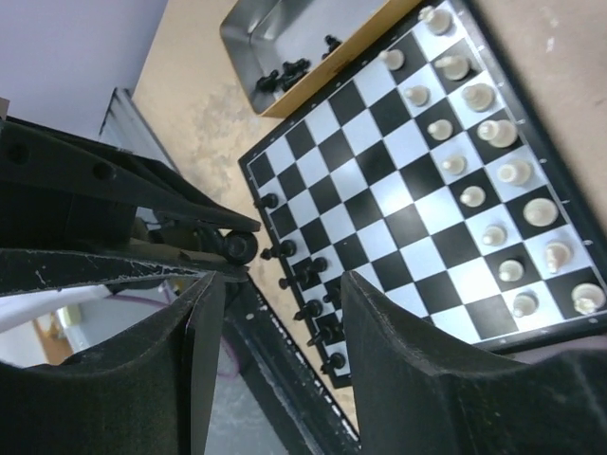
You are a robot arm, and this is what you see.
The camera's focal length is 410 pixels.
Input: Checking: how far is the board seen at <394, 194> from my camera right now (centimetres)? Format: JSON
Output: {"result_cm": 36.9}
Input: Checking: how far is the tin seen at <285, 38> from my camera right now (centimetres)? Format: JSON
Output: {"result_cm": 43.8}
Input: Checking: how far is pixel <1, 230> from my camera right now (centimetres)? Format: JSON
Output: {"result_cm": 16.4}
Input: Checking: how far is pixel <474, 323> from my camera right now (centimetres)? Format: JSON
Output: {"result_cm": 34.1}
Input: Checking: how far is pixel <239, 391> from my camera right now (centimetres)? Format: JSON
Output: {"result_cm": 55.7}
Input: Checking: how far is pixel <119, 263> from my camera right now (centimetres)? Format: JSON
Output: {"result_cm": 18.6}
